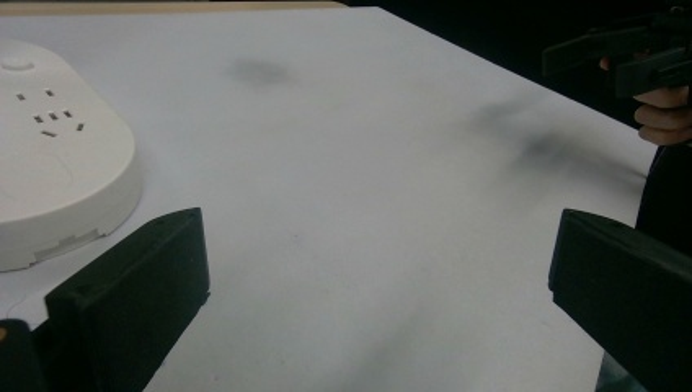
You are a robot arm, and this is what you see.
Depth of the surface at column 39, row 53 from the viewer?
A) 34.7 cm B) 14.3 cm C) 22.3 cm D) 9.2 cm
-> C
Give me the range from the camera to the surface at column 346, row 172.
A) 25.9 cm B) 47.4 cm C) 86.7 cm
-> A
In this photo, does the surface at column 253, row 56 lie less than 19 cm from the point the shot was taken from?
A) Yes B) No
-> B
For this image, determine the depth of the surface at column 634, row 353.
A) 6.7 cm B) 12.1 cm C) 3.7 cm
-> A
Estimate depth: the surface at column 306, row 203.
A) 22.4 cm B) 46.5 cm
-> A
